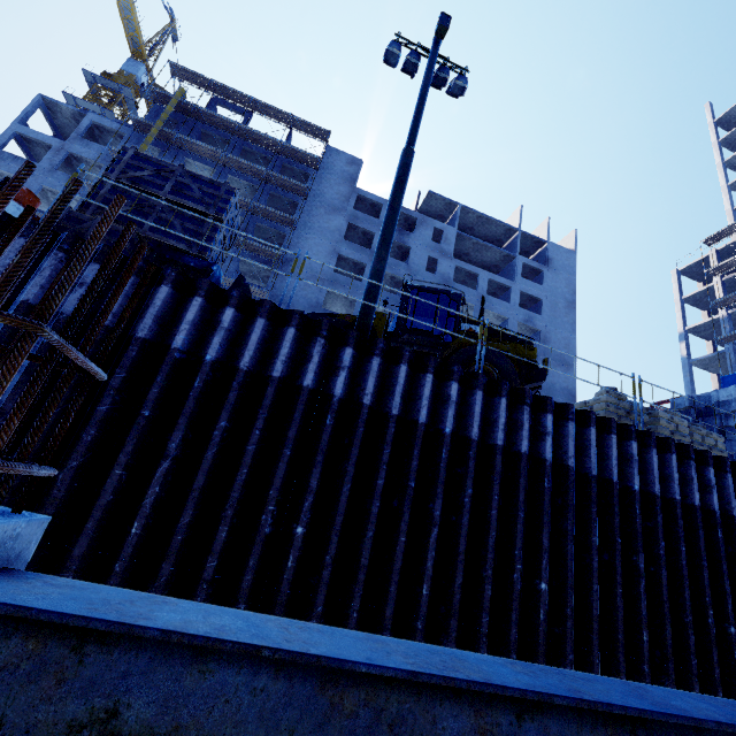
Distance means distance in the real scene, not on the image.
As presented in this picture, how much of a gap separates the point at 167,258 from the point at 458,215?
40443 millimetres

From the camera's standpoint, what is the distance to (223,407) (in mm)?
5352

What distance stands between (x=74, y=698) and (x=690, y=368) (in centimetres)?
5082

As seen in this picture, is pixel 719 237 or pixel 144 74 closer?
pixel 719 237

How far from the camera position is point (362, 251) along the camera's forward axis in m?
36.2

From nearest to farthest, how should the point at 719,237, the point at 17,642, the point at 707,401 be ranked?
1. the point at 17,642
2. the point at 707,401
3. the point at 719,237

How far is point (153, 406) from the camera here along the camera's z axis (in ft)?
16.8

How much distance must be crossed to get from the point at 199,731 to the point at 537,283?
48.7 metres

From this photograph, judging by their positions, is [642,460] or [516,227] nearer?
[642,460]

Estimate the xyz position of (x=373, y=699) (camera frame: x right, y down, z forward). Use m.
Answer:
(0.02, 1.11, 1.23)

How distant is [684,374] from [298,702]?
50.0 m

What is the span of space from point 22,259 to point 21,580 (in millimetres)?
999

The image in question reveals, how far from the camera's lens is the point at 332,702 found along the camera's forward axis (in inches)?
47.3

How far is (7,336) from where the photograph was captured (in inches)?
192

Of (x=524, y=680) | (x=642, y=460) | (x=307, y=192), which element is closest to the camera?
(x=524, y=680)

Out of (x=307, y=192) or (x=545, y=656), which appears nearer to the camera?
(x=545, y=656)

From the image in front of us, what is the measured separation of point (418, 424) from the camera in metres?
6.13

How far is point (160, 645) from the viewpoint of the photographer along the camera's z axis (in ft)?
3.69

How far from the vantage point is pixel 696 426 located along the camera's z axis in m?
9.77

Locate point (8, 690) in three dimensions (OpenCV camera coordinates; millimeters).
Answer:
(-981, 881, 1005)

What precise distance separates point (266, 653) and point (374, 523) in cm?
462

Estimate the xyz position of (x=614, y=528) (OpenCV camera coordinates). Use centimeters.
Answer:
(441, 287, 657)

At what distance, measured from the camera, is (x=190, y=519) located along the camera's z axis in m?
4.81
